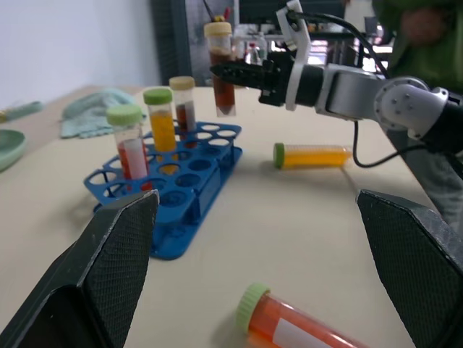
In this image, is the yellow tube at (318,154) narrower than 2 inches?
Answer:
yes
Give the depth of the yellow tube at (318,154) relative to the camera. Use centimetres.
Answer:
Depth: 40.5 centimetres.
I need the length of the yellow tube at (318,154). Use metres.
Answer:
It measures roughly 0.108 metres.
